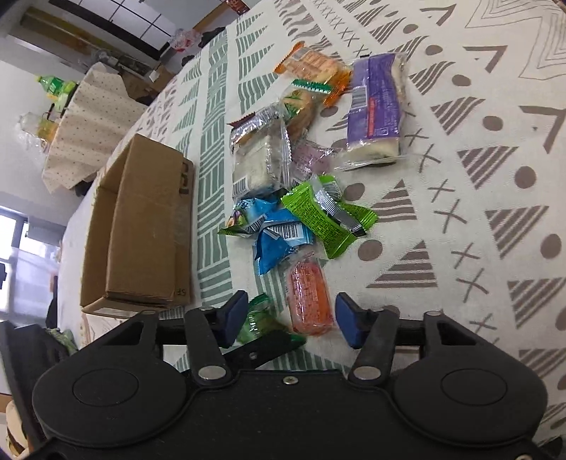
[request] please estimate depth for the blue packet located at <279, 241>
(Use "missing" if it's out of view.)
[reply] 19.7 cm
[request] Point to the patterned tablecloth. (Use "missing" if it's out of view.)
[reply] <460, 212>
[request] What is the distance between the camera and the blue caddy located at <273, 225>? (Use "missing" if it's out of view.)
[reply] missing
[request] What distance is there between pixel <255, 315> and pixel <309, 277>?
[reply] 5.3 cm
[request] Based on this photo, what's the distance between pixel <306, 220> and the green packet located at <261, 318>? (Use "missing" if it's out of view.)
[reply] 8.4 cm
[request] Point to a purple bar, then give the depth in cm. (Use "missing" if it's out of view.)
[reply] <374, 105>, 16.5 cm
